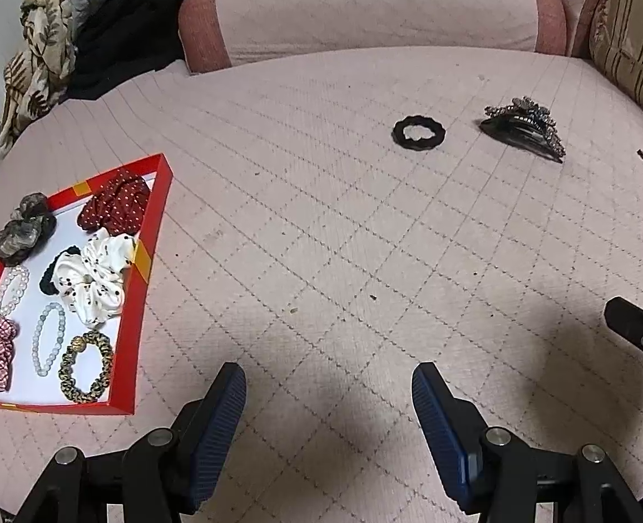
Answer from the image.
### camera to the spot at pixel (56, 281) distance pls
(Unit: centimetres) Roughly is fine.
23 cm.

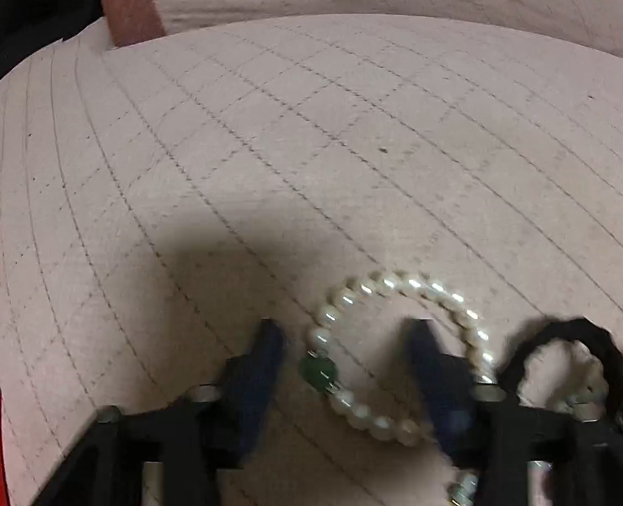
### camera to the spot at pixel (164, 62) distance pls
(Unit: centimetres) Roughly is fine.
24 cm.

